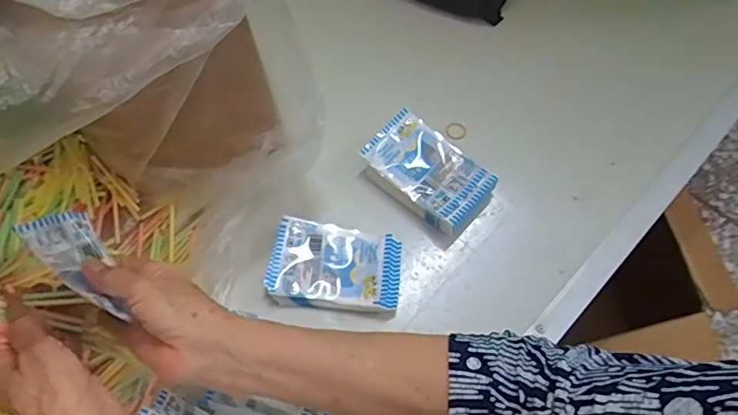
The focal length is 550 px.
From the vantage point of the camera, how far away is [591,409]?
12.30 inches

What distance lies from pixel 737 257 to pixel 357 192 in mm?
1043

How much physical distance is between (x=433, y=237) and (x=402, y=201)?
4.4 cm

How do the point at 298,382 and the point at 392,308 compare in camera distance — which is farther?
the point at 392,308

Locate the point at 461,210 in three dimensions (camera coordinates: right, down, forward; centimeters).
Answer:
(8.3, 0.3, 49.5)

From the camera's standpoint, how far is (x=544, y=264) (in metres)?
0.509

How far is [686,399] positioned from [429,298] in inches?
9.56

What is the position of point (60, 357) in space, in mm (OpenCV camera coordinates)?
(-193, 94, 344)

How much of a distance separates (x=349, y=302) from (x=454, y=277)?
10.0 cm

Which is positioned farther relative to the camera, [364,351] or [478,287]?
[478,287]

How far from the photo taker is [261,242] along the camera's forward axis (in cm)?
51.3

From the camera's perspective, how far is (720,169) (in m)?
1.280

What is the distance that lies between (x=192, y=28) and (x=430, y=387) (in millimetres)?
269

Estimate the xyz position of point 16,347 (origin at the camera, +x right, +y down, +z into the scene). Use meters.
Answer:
(-0.226, 0.090, 0.354)

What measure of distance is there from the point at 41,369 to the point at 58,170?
205 mm

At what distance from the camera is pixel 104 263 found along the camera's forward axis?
404 millimetres

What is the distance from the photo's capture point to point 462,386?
0.360m

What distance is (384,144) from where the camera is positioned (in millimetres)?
528

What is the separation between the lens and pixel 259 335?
368mm

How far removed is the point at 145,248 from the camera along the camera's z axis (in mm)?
502

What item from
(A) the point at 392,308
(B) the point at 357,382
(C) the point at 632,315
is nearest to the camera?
(B) the point at 357,382

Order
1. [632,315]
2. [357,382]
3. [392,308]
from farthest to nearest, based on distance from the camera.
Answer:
[632,315] → [392,308] → [357,382]
